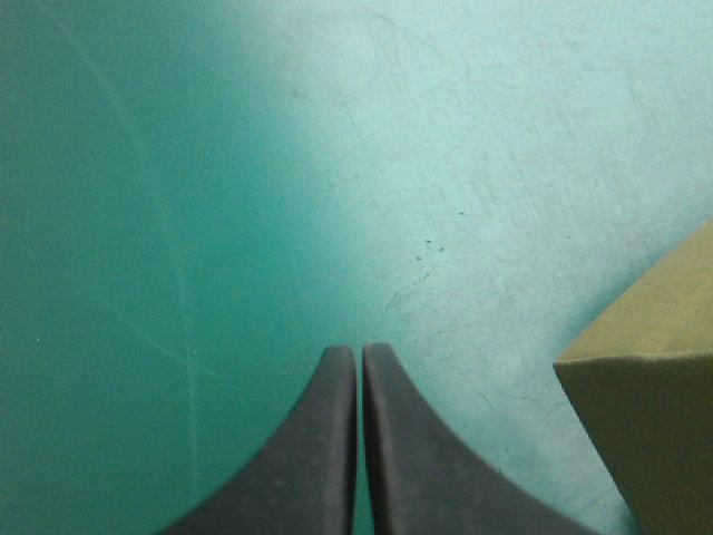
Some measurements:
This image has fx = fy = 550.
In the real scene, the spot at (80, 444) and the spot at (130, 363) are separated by 2.3 inches, point to point.
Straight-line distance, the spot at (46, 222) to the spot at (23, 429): 5.9 inches.
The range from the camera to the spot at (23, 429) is 14.9 inches.
